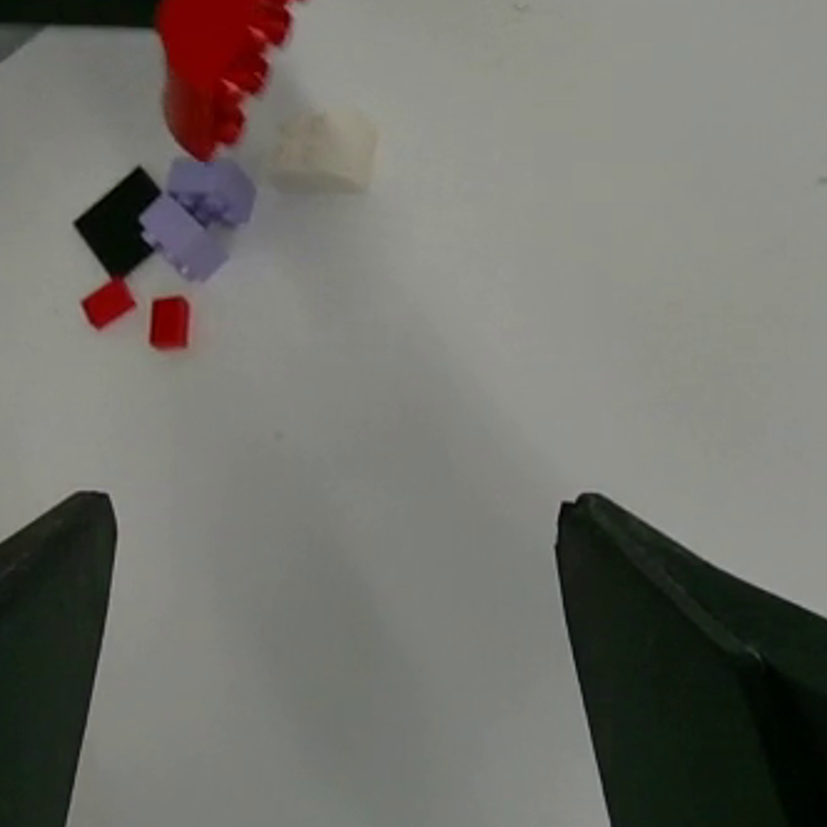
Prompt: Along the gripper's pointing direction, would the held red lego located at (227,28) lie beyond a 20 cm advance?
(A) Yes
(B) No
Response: (B)

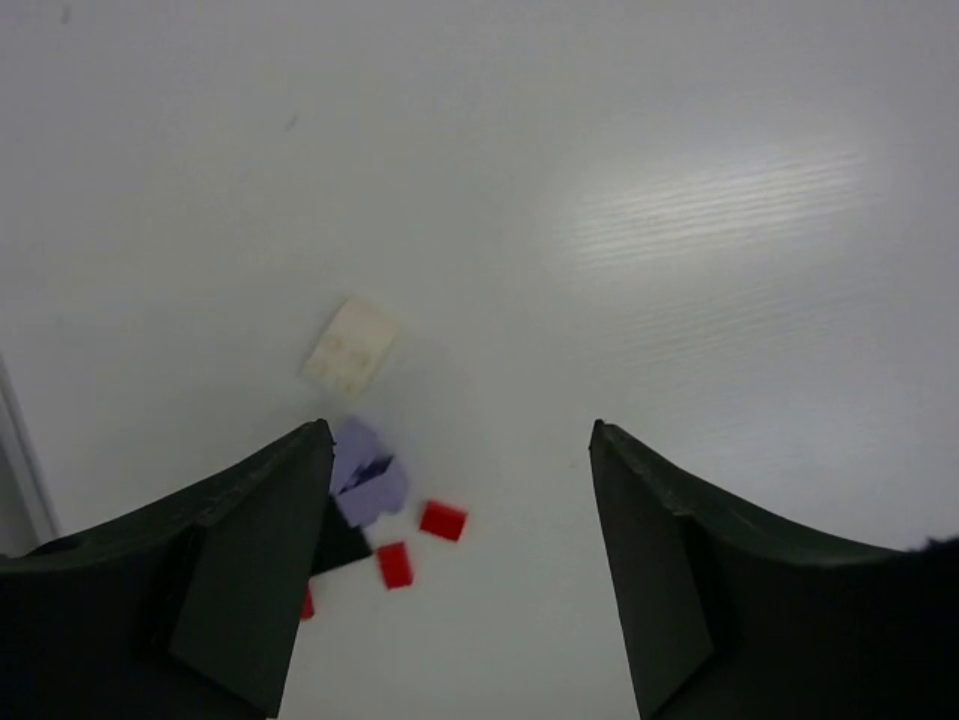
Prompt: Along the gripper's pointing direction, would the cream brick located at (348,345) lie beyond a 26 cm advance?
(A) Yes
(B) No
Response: (B)

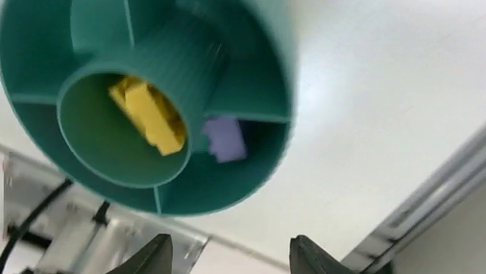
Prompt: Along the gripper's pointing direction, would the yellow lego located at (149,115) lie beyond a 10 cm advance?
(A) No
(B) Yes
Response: (A)

